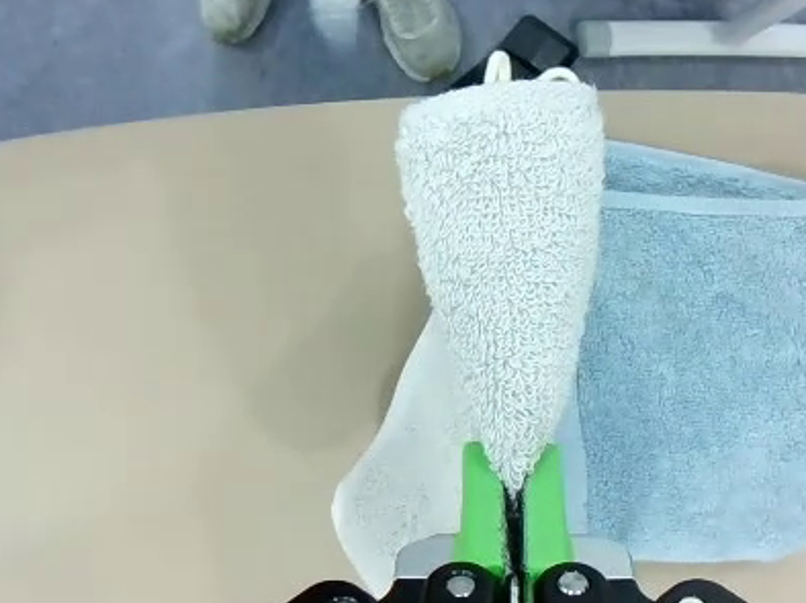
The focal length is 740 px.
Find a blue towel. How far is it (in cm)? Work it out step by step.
Pixel: (721, 342)
Endpoints: (678, 561), (747, 170)
Apparent span = √((747 - 678)² + (561 - 170)²) = 397 px
Real span ≈ 18.8 cm
Depth = focal length × real span / apparent span = 740 × 18.8 / 397 = 35.0 cm
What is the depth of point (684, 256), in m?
0.327
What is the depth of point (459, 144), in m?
0.150
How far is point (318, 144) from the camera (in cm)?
33.3
